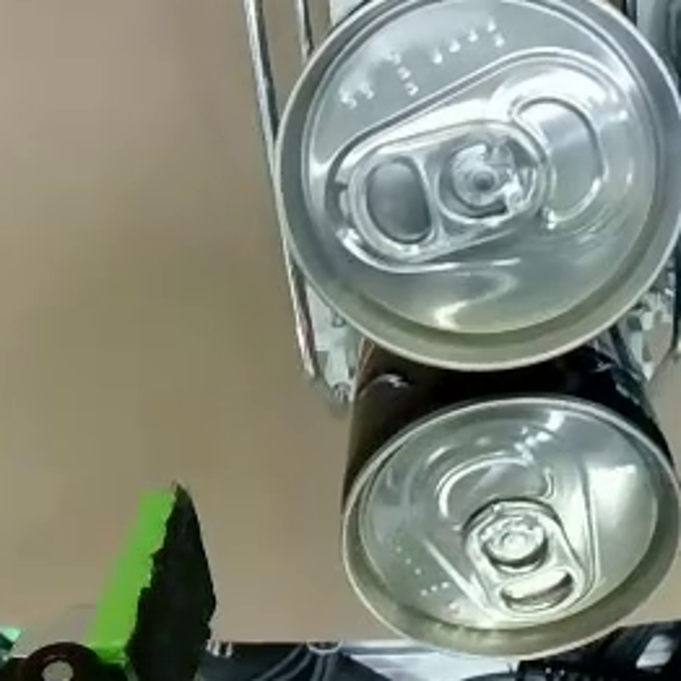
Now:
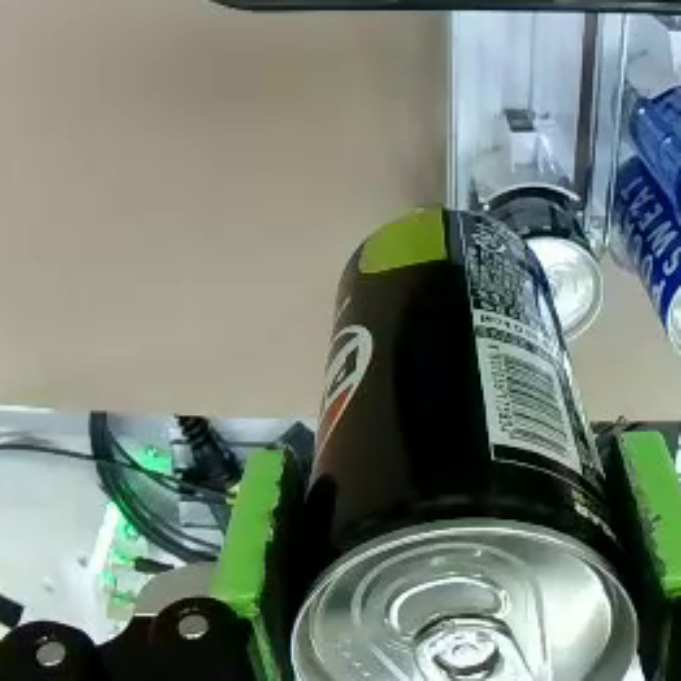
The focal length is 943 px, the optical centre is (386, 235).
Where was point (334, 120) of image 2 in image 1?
[114, 118]
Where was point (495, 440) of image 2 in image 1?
moved
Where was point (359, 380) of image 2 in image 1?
moved
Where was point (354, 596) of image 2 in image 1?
moved
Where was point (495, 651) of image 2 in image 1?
moved
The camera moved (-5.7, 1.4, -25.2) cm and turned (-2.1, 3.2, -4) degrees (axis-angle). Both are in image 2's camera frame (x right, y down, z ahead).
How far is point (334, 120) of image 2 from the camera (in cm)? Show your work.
Match in image 1: (114, 118)
Lens distortion: too large to triangulate
Depth by eye ≈ 49.2 cm
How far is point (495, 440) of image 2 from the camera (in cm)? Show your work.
Match in image 1: it moved, so can't triangulate
Depth by eye ≈ 13.3 cm
